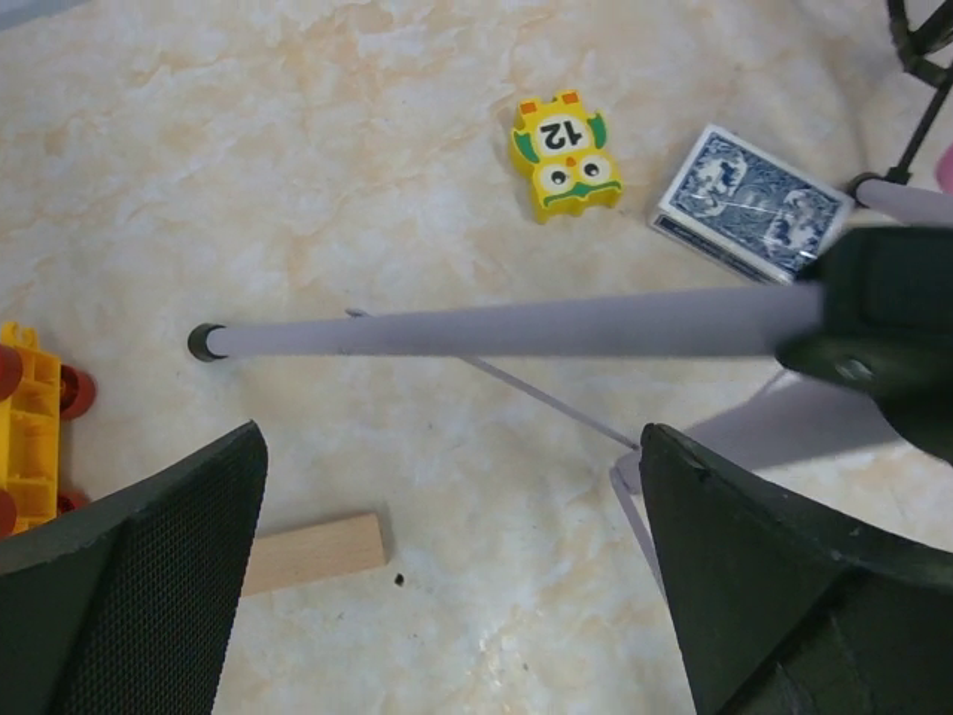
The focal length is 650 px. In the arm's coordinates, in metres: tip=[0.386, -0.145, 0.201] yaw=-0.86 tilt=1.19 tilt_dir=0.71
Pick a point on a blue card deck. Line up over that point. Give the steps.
Blue card deck: at (755, 215)
Spot straight below the gripper: (454, 511)
Gap right in the picture ≈ 0.163 m
Gap up in the picture ≈ 0.154 m
Picture right, in the arm's axes = (cos(yaw), sin(yaw)) = (cos(-0.86), sin(-0.86)) = (0.652, -0.758)
Picture up, in the arm's axes = (-sin(yaw), cos(yaw)) = (0.758, 0.652)
Move = gap right · picture right + gap up · picture up = 0.163 · (0.652, -0.758) + 0.154 · (0.758, 0.652) = (0.223, -0.023) m
Target = tip + move = (0.386, -0.145) + (0.223, -0.023) = (0.609, -0.168) m
Distance to move = √(0.223² + (-0.023)²) = 0.224 m
Lined up before the move (within 0.02 m)? 0.224 ≥ 0.02, so no
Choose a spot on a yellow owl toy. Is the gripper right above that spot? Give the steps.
Yellow owl toy: at (559, 152)
Spot straight below the gripper: (454, 511)
Gap right in the picture ≈ 0.058 m
Gap up in the picture ≈ 0.190 m
Picture right, in the arm's axes = (cos(yaw), sin(yaw)) = (cos(-0.86), sin(-0.86)) = (0.652, -0.758)
Picture up, in the arm's axes = (-sin(yaw), cos(yaw)) = (0.758, 0.652)
Move = gap right · picture right + gap up · picture up = 0.058 · (0.652, -0.758) + 0.190 · (0.758, 0.652) = (0.182, 0.080) m
Target = tip + move = (0.386, -0.145) + (0.182, 0.080) = (0.568, -0.065) m
Distance to move = √(0.182² + 0.080²) = 0.199 m
Lined up (within 0.02 m)? 0.199 ≥ 0.02, so no
